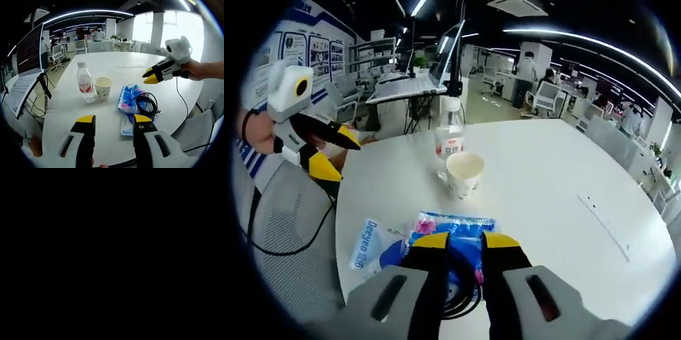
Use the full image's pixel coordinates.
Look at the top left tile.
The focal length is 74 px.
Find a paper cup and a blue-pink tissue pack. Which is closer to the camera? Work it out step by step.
Paper cup: pixel (102, 88), depth: about 26.6 cm
Blue-pink tissue pack: pixel (128, 98), depth: about 29.4 cm
Compare the depths: 26.6 < 29.4
Answer: paper cup
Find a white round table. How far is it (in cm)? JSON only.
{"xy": [115, 60], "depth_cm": 75.7}
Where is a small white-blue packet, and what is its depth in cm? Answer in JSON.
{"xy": [126, 126], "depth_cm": 21.2}
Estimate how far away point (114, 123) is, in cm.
23.1
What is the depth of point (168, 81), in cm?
48.4
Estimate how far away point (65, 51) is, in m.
2.85
